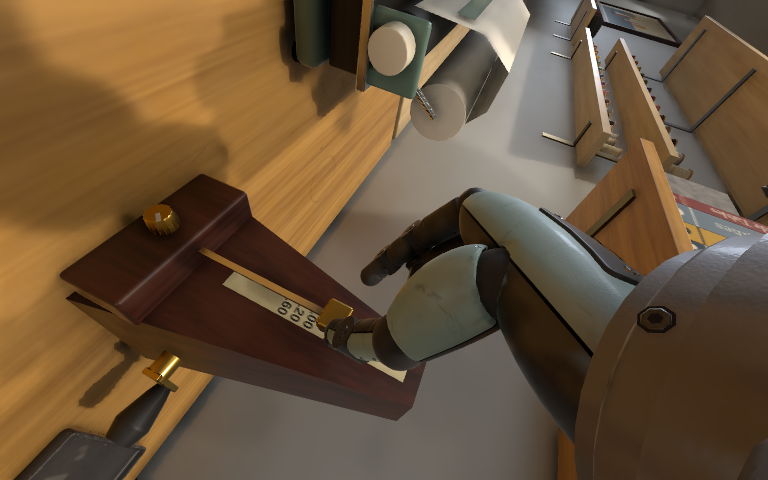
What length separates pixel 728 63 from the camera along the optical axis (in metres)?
1.074

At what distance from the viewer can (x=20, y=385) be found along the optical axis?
0.534ft

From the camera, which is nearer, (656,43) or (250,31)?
(250,31)

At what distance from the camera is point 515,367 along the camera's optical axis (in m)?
0.444

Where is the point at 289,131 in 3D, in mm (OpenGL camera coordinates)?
(-95, 109, -304)

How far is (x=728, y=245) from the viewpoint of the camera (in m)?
0.043

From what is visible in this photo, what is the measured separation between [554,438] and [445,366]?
159 millimetres

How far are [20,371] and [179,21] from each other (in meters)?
0.205

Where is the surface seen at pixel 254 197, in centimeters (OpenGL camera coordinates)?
(-12.6, 4.1, -29.4)

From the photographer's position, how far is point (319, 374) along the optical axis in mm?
179

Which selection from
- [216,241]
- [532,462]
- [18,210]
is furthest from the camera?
[532,462]

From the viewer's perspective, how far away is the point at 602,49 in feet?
5.445

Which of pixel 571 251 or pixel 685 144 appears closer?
pixel 571 251

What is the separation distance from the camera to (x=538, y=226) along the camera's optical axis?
7.7 centimetres

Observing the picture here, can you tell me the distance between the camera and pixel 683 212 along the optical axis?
1.315ft

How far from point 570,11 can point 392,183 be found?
8.290 ft

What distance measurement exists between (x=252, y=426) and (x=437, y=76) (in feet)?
1.354

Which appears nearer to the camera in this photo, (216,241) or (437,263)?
(437,263)

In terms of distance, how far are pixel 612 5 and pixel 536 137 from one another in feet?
8.972

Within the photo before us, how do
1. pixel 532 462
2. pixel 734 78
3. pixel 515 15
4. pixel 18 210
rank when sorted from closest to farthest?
pixel 18 210
pixel 515 15
pixel 532 462
pixel 734 78

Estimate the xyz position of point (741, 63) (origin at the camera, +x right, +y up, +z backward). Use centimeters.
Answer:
(119.9, 59.2, -101.6)

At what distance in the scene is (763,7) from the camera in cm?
220.7

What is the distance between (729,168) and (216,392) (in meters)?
1.385
